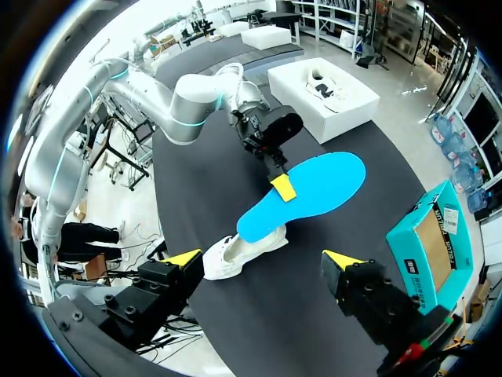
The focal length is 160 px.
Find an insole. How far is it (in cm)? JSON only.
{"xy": [326, 180], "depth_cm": 23.3}
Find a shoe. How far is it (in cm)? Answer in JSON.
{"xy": [225, 258], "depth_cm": 33.1}
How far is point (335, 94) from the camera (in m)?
0.55
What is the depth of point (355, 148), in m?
0.53
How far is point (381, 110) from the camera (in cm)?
148.1
